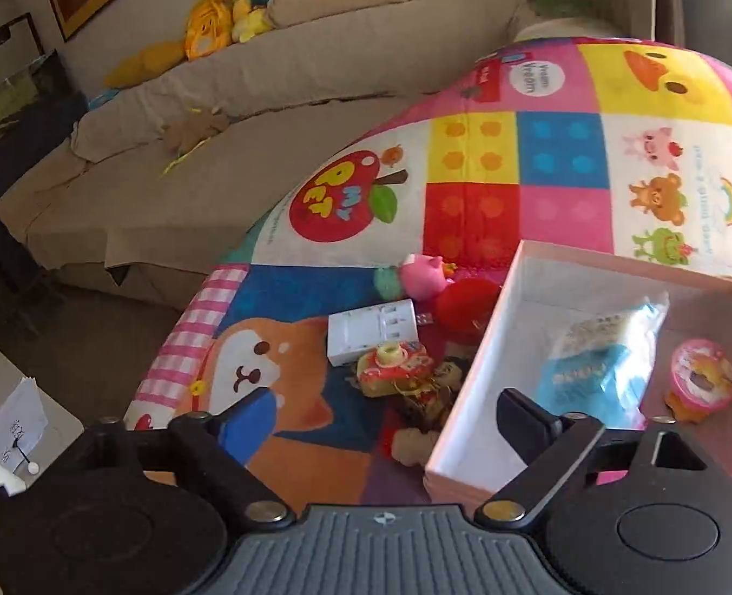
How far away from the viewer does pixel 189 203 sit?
911 mm

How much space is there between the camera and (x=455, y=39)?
898mm

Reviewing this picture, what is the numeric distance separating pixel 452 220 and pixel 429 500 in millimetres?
270

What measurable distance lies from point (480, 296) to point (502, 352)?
62mm

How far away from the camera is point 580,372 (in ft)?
0.728

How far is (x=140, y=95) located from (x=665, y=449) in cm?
194.1

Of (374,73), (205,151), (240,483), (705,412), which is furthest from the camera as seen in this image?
(205,151)

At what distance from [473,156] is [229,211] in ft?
1.896

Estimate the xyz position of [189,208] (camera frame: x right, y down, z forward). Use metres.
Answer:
(-0.427, -0.213, 0.893)

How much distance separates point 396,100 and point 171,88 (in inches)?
38.28

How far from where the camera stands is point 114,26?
1388 mm

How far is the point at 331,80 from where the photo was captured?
3.603 feet

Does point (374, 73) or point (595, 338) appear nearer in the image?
point (595, 338)

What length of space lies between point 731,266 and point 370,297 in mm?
392

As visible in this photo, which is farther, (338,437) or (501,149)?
(501,149)

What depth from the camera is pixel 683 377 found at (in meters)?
0.201

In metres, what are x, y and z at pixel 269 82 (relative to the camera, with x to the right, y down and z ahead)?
(-0.329, -0.712, 1.180)

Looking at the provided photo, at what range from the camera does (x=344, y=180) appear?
0.455 meters

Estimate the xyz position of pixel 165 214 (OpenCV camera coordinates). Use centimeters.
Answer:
(-51.0, -20.9, 92.1)

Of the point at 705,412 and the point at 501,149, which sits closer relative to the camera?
the point at 705,412

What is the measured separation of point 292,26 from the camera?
103.2 centimetres

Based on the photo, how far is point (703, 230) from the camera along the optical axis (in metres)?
0.312

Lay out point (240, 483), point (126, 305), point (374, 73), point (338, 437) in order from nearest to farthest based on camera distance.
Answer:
point (240, 483) → point (338, 437) → point (374, 73) → point (126, 305)
